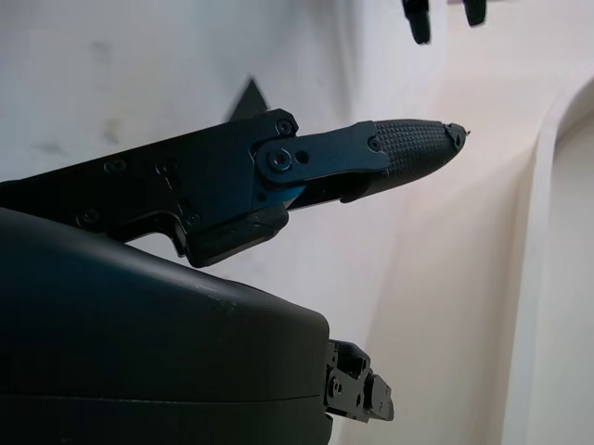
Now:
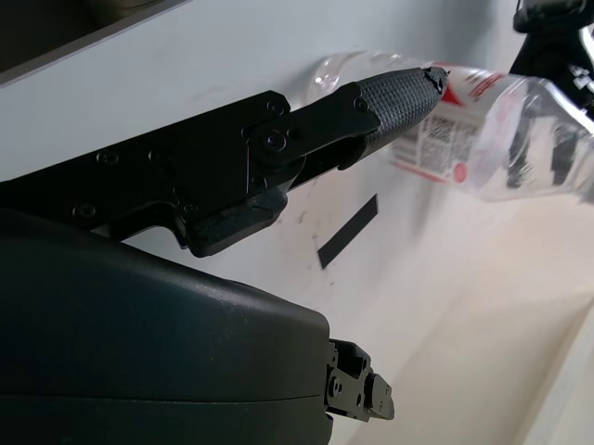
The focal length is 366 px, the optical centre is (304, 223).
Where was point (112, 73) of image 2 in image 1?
out of view
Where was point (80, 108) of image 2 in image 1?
out of view
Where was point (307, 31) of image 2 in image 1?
out of view
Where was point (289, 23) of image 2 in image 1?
out of view
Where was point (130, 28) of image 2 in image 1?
out of view
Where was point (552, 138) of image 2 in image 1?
out of view
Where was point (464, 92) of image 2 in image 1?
out of view
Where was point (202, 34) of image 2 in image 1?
out of view
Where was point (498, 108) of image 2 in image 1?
out of view
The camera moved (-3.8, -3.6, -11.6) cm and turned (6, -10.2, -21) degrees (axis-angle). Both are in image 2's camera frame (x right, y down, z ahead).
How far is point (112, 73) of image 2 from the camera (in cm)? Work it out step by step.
Match in image 1: out of view, so can't triangulate
Depth by eye ≈ 14.5 cm
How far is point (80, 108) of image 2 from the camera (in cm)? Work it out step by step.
Match in image 1: out of view, so can't triangulate
Depth by eye ≈ 14.2 cm
